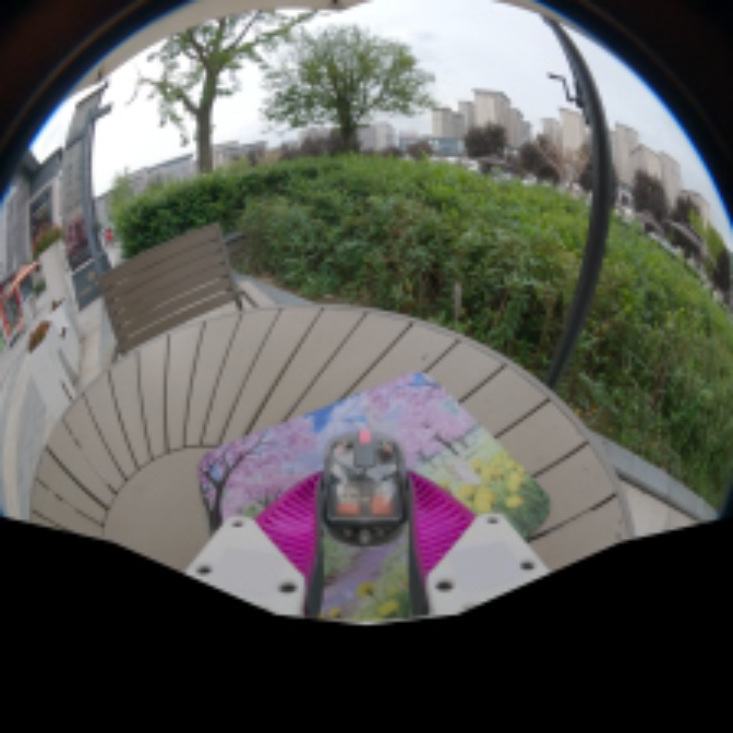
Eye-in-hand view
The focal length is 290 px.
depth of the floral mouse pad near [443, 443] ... 25.6 cm.
